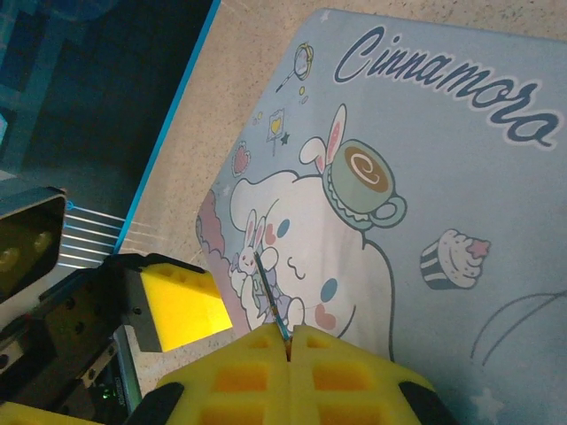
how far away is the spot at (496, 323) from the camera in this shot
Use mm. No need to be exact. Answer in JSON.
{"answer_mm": 70}
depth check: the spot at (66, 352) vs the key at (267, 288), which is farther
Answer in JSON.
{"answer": "spot at (66, 352)"}
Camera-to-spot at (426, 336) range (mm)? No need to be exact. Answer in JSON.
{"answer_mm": 80}
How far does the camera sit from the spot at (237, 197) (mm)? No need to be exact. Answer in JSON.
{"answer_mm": 167}
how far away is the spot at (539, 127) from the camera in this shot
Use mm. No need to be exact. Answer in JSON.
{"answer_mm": 73}
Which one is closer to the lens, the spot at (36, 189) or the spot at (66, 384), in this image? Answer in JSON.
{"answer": "spot at (36, 189)"}
